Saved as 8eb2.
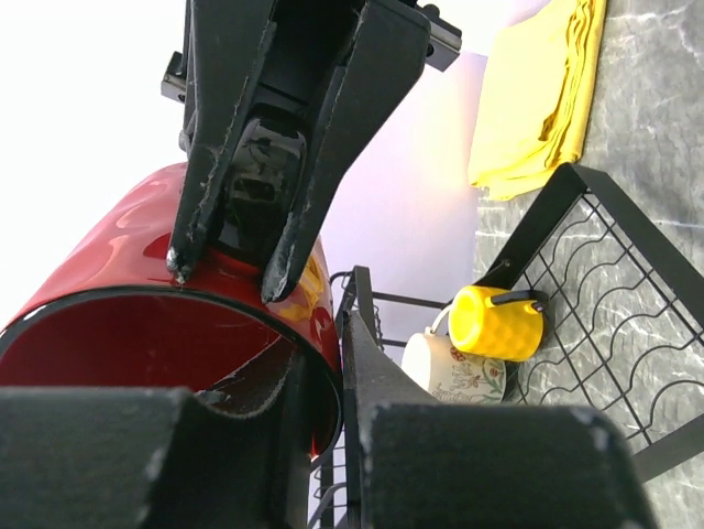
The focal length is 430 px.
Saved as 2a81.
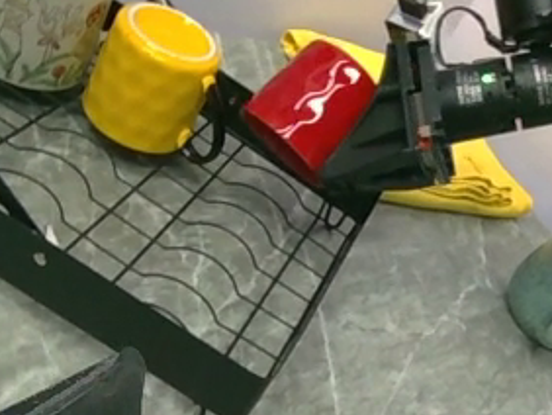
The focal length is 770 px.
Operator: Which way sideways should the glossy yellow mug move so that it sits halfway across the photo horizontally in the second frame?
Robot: Right
